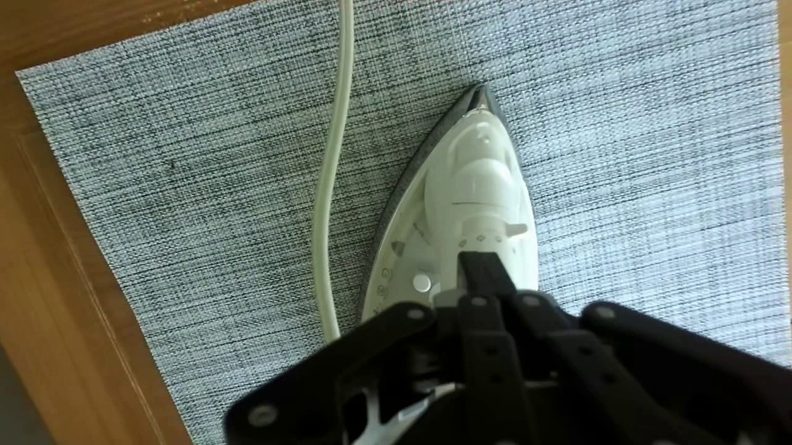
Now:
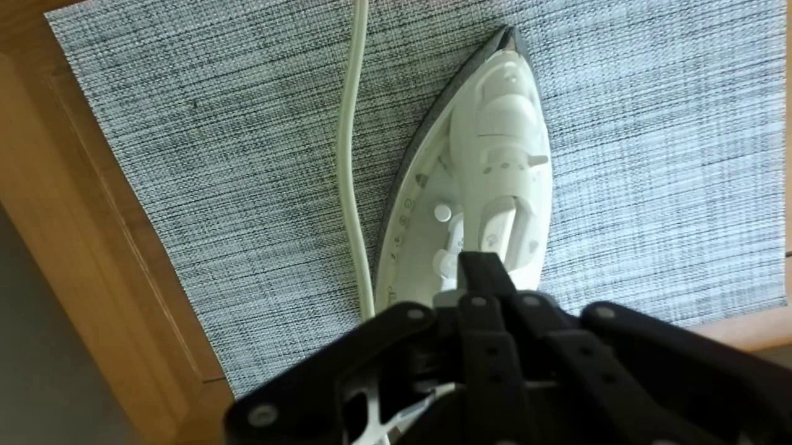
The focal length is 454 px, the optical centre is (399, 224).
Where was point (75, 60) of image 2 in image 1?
[45, 119]
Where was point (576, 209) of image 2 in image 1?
[572, 274]
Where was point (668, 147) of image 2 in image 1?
[666, 211]
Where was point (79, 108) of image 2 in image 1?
[48, 168]
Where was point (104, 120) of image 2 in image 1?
[75, 180]
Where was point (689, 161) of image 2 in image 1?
[688, 225]
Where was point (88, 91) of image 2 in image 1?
[58, 151]
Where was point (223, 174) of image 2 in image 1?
[200, 237]
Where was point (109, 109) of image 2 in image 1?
[80, 169]
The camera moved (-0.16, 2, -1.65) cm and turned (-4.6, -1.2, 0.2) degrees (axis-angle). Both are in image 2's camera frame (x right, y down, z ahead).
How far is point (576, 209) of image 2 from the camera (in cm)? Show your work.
In image 1: (572, 274)
Lens distortion: small
Without the rotation = (572, 274) rotated by (4.6, 1.2, -0.2) degrees = (582, 237)
Shift in y = 237 - 209 = 28 px
Pixels from centre = 237 - 224 = 13 px
Depth = (focal length × move down - pixels from centre × move ahead) / shift = (454 × 2 - 13 × (-1.65)) / 28 = (908 - (-21.45)) / 28 = 929.45 / 28 = 33.2 cm
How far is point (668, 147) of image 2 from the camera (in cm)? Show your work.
In image 1: (666, 211)
Lens distortion: small
Without the rotation = (666, 211) rotated by (4.6, 1.2, -0.2) degrees = (680, 173)
Shift in y = 173 - 147 = 26 px
Pixels from centre = 173 - 224 = -51 px
Depth = (focal length × move down - pixels from centre × move ahead) / shift = (454 × 2 - (-51) × (-1.65)) / 26 = (908 - 84.15) / 26 = 823.85 / 26 = 31.7 cm
